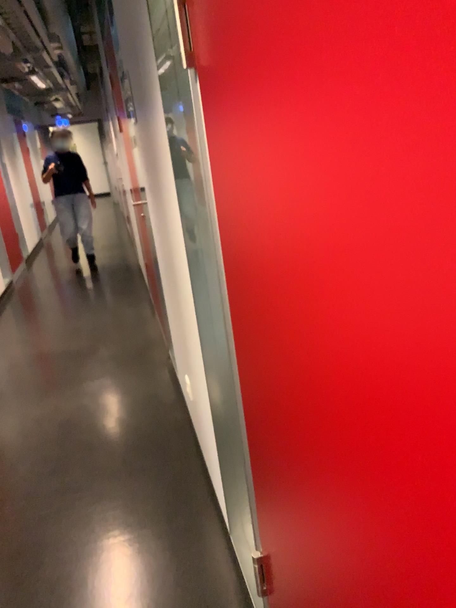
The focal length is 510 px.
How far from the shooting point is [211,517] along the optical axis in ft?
6.48

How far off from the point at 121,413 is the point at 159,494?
78cm

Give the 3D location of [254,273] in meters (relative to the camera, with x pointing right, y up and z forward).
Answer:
(0.04, 0.03, 0.73)

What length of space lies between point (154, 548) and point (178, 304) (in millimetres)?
931

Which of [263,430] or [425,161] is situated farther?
[263,430]

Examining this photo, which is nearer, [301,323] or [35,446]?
[301,323]

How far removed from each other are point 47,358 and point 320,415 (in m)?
3.49

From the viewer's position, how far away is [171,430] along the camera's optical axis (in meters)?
2.59

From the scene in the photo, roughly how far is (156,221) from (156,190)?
243 millimetres

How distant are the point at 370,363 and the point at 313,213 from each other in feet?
0.49

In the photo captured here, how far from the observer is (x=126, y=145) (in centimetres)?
393

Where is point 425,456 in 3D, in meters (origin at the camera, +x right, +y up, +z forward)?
(0.14, -0.11, 0.36)

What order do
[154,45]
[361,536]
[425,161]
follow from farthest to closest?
[154,45]
[361,536]
[425,161]

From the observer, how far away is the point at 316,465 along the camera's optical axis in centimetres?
62

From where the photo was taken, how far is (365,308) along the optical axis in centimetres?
41

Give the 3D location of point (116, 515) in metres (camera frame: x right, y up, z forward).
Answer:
(-0.44, -0.88, 2.06)

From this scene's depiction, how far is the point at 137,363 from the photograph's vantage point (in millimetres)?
3479

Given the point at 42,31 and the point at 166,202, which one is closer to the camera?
the point at 166,202

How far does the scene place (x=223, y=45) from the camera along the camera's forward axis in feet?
2.20

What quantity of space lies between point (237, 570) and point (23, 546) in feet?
2.79

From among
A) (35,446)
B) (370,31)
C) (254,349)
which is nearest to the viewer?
(370,31)

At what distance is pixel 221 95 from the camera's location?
727 mm

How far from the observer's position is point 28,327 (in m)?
4.44
